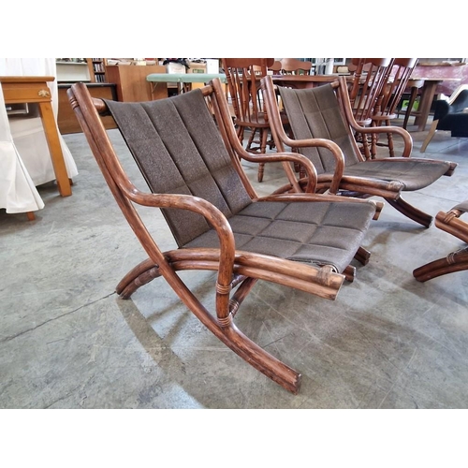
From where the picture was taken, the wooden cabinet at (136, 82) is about 491.4 centimetres away.
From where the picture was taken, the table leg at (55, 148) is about 223.6 centimetres away.
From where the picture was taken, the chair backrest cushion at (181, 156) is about 144.7 centimetres away.
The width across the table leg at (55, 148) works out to 6.7 centimetres.
